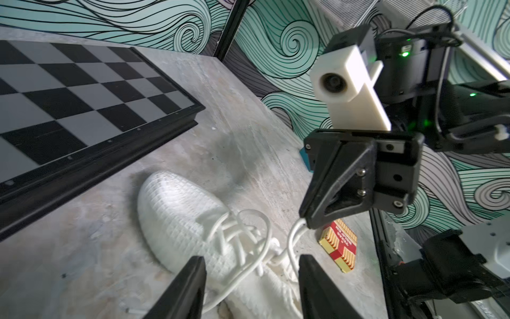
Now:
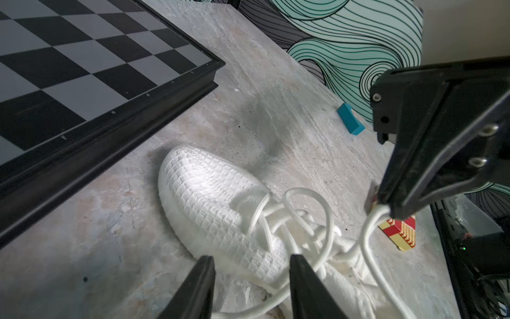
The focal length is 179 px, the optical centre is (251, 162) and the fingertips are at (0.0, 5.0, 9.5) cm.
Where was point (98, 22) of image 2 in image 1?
[104, 69]
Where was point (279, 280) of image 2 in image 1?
[228, 277]
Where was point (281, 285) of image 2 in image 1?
[229, 281]
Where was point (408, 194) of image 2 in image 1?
[314, 210]
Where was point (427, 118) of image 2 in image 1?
[328, 163]
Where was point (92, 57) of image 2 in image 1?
[97, 97]
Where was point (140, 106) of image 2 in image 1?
[131, 137]
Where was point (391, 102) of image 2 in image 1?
[315, 150]
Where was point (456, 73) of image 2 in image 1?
[345, 137]
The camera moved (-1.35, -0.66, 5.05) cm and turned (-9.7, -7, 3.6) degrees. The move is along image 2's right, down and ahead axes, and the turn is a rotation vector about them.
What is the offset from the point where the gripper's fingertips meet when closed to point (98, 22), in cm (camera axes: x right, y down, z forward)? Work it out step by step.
Match in image 1: (104, 69)
Lens distortion: small
Without the rotation = (104, 69) rotated by (9.7, 7, -3.6) degrees = (119, 47)
Shift in y = 47 - 22 = 25 px
Pixels from centre = 47 - 162 = -115 px
Depth = (focal length × move down - pixels from centre × move ahead) / shift = (179 × (-0.66) - (-115) × 5.05) / 25 = (-118.14 - (-580.75)) / 25 = 462.61 / 25 = 18.5 cm
Right of the camera ≈ -15.9 cm
Down from the camera ≈ -13.6 cm
Offset = (right, down, depth) - fingertips = (-15.9, -13.6, 18.5) - (0.0, 5.0, 9.5) = (-15.9, -18.6, 9.0) cm
Would the fingertips close on that exact spot? no
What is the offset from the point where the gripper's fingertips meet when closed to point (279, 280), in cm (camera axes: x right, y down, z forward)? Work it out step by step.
Match in image 1: (228, 277)
Lens distortion: small
Without the rotation = (228, 277) rotated by (9.7, 7, -3.6) degrees = (257, 238)
Shift in y = 238 - 280 = -42 px
Pixels from centre = 238 - 162 = 76 px
Depth = (focal length × move down - pixels from centre × move ahead) / shift = (179 × (-0.66) - 76 × 5.05) / (-42) = (-118.14 - 383.8) / (-42) = -501.94 / (-42) = 12.0 cm
Right of the camera ≈ 1.9 cm
Down from the camera ≈ 7.4 cm
Offset = (right, down, depth) - fingertips = (1.9, 7.4, 12.0) - (0.0, 5.0, 9.5) = (1.9, 2.4, 2.5) cm
Would the fingertips close on that exact spot? no
